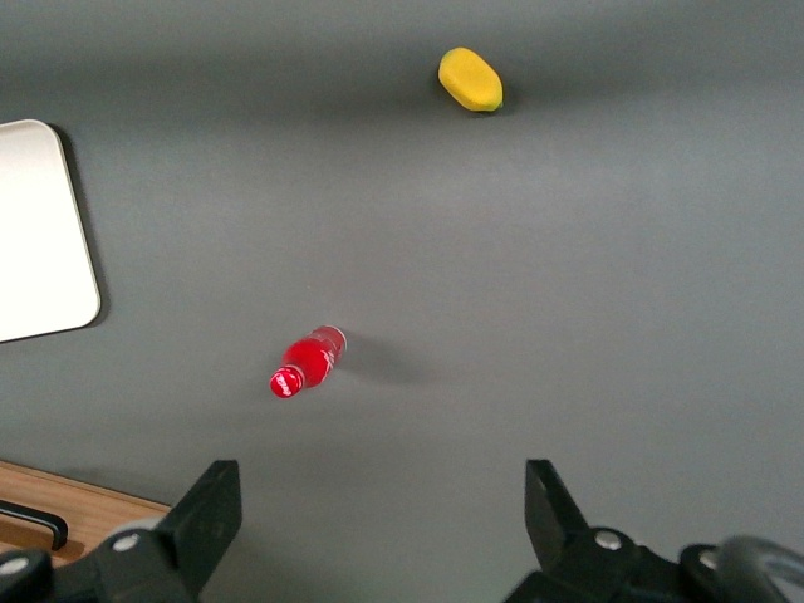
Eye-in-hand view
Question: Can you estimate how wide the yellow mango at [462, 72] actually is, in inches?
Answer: About 1.9 in

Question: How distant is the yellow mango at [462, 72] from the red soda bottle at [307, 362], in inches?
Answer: About 13.6 in

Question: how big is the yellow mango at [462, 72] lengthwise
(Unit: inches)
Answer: About 3.1 in

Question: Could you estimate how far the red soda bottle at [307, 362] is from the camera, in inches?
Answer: About 19.3 in

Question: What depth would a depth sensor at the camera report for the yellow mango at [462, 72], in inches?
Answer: About 21.0 in

